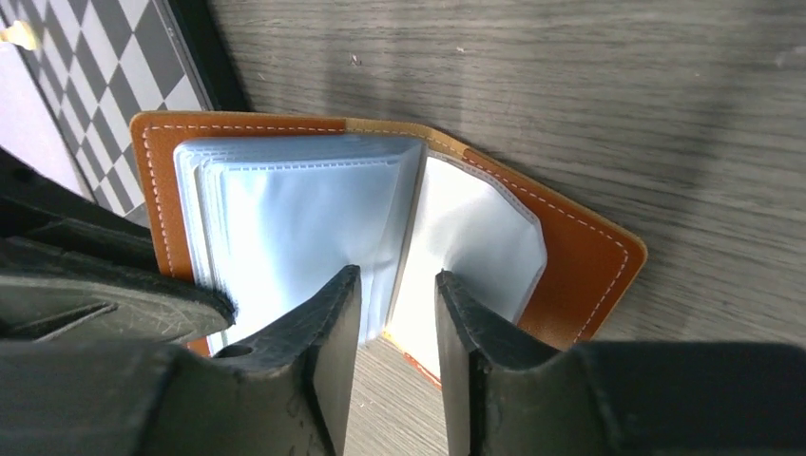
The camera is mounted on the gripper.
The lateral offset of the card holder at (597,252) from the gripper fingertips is 5.5 cm right.
